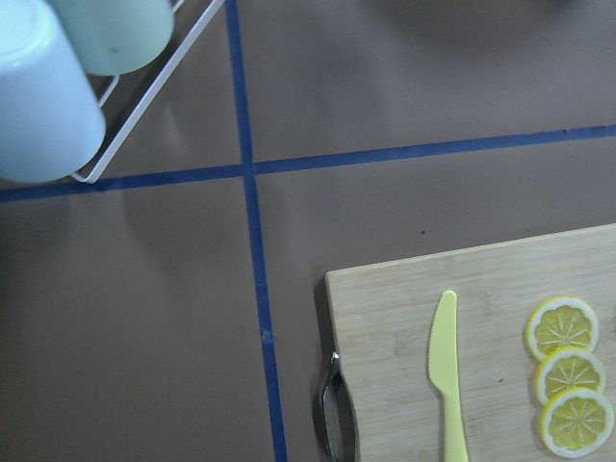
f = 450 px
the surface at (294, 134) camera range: 36.5 cm
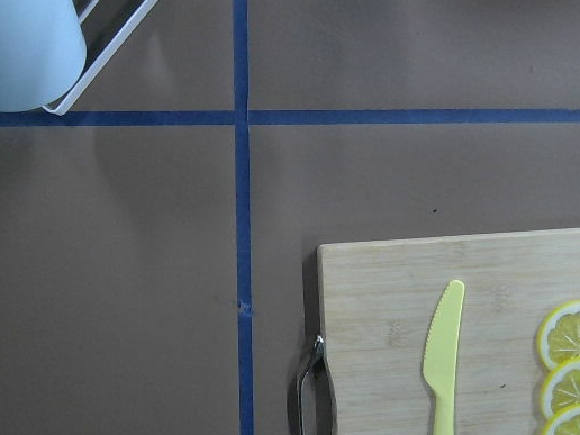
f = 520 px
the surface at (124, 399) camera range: 36.7 cm
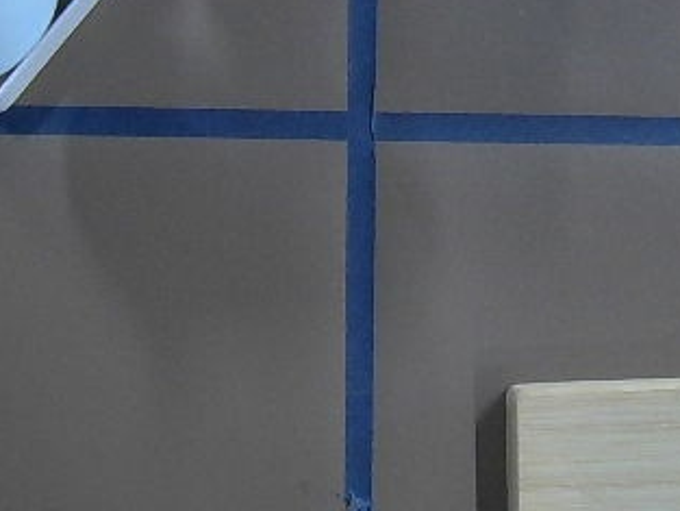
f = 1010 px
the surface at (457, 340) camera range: 35.4 cm
